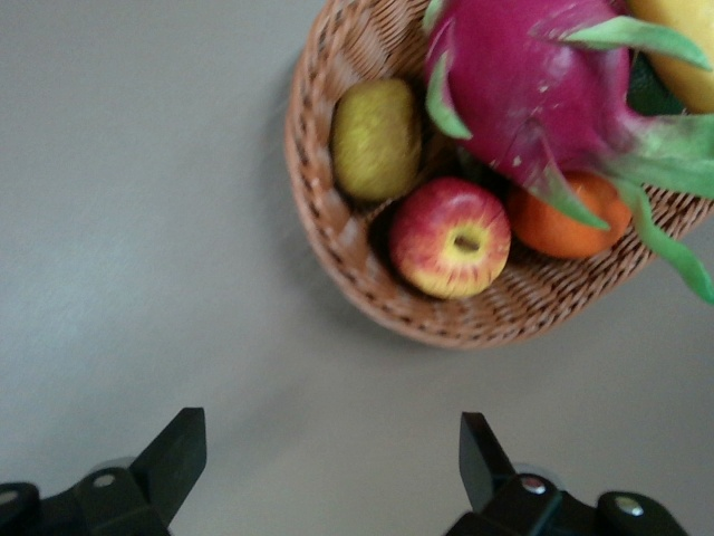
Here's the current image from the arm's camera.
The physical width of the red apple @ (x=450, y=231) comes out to seven centimetres.
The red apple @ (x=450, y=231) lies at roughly twenty-four centimetres from the camera.
